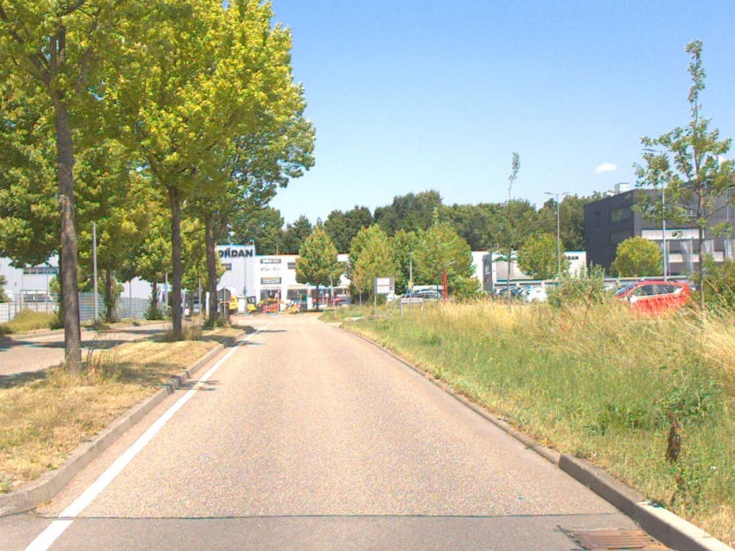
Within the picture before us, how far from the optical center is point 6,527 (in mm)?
6892

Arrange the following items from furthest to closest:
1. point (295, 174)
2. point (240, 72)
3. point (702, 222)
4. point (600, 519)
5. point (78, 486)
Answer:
point (295, 174)
point (240, 72)
point (702, 222)
point (78, 486)
point (600, 519)

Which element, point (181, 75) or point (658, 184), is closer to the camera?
point (658, 184)

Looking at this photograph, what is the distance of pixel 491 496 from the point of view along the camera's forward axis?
7.74 metres

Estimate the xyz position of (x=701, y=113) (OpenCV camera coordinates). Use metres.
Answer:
(5.10, -2.36, 16.71)

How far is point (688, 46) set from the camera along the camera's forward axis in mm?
16624

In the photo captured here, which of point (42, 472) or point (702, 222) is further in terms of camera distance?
point (702, 222)

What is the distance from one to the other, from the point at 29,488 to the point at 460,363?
10.9m

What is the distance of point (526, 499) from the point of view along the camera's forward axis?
25.2 feet

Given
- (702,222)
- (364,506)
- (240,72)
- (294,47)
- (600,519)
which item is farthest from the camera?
(294,47)

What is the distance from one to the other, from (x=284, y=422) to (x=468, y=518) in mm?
5292

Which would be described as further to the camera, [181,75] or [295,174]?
[295,174]

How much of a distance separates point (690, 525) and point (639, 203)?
36.0 ft

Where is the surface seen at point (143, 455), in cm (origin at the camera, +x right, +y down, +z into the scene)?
(-201, 155, 971)

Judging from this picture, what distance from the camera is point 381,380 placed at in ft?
57.2

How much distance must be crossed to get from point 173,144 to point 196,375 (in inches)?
403

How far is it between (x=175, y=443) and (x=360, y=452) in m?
1.87

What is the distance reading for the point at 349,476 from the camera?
338 inches

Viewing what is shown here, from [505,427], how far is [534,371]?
3.45 m

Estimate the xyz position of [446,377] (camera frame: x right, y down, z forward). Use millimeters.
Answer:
(1220, 1514, 16871)

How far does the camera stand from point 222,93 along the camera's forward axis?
25.6 meters

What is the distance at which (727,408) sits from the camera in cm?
1018

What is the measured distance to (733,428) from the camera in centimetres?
980
